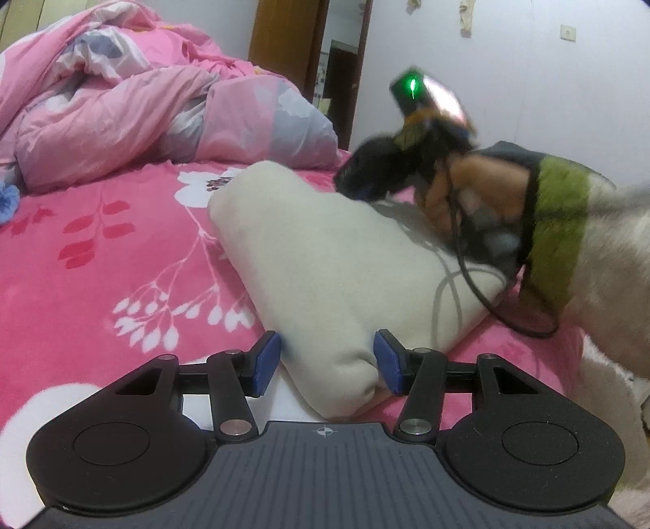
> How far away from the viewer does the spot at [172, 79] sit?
~52.6 centimetres
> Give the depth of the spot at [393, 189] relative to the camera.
~28.7 centimetres
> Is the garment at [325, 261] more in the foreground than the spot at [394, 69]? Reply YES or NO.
YES
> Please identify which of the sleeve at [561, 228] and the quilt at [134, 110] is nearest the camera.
The sleeve
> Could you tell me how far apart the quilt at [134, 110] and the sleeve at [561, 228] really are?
~72.2 centimetres
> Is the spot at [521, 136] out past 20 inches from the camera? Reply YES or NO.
YES
